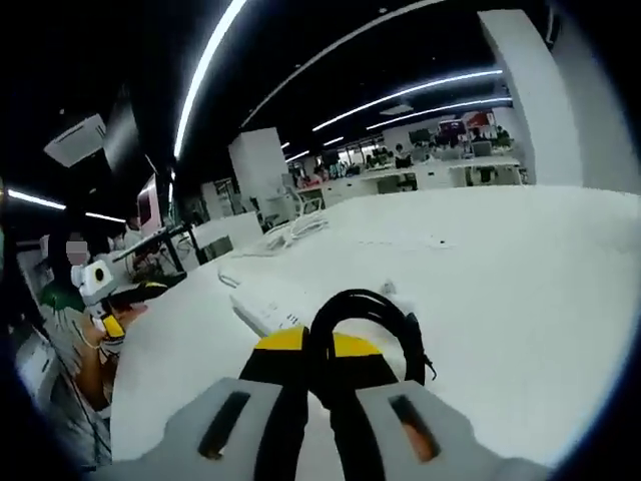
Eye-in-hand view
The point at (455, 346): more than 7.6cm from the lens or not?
yes

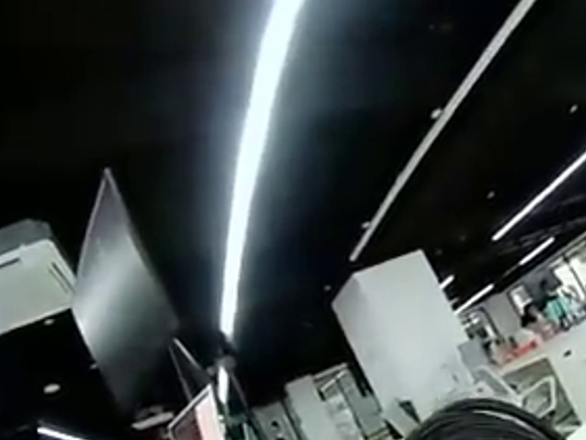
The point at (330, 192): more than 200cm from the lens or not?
yes

